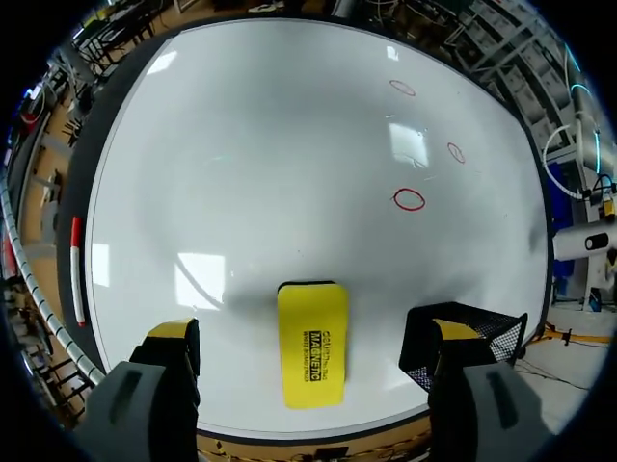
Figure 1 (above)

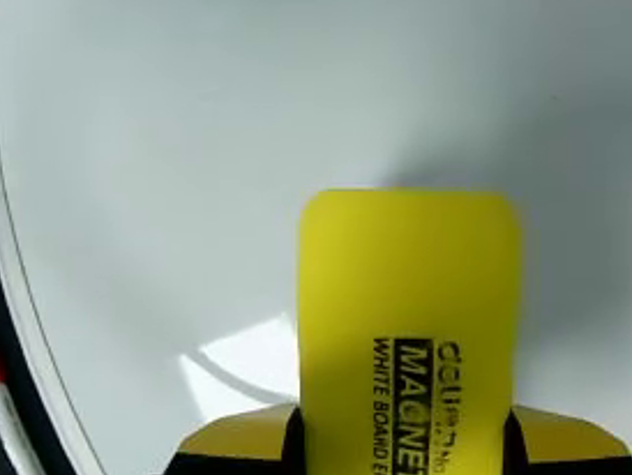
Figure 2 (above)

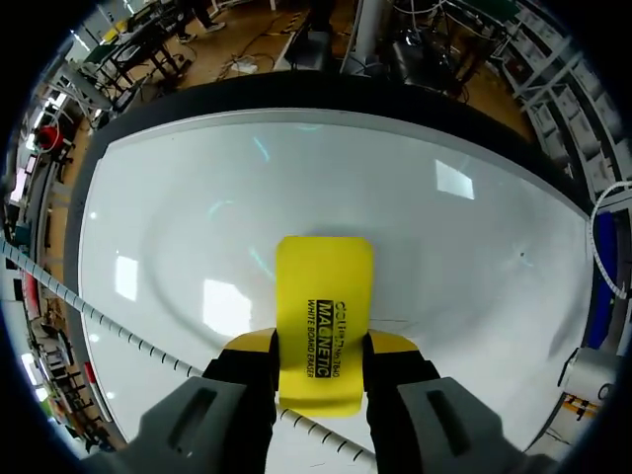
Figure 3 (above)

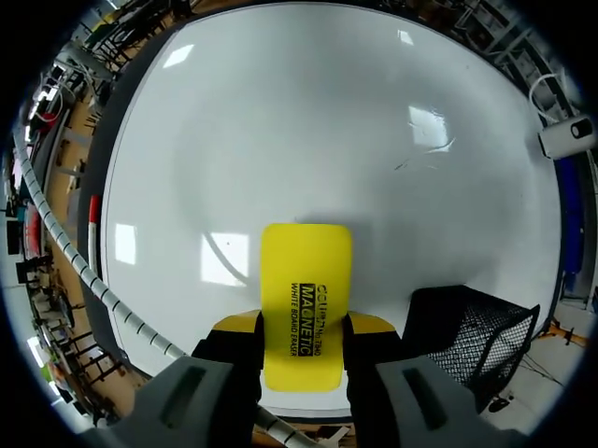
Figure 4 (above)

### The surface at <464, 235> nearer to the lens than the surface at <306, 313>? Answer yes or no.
No

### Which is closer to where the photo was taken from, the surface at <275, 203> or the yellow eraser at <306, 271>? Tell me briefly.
The yellow eraser at <306, 271>.

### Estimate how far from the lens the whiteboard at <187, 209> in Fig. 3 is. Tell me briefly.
Approximately 13.4 cm.

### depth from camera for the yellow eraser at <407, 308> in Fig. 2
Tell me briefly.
Close to 9.6 cm.

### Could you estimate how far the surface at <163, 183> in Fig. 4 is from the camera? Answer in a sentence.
The surface at <163, 183> in Fig. 4 sits about 15.2 cm away.

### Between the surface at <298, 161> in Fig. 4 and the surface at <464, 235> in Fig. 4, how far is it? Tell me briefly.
About 17.4 cm apart.

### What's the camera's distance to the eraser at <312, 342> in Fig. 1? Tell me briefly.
Around 13.0 cm.

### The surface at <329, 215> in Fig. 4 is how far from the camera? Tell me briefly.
Roughly 14.9 cm.

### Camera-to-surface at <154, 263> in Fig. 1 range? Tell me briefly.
Roughly 13.8 cm from the viewpoint.

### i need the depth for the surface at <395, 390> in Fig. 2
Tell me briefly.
About 9.5 cm.

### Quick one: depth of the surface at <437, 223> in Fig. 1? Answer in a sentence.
That's 18.2 cm.

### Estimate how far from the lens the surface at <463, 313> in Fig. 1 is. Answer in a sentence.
The surface at <463, 313> in Fig. 1 sits about 12.6 cm away.

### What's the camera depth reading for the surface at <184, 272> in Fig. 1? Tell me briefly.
Somewhere near 14.3 cm.

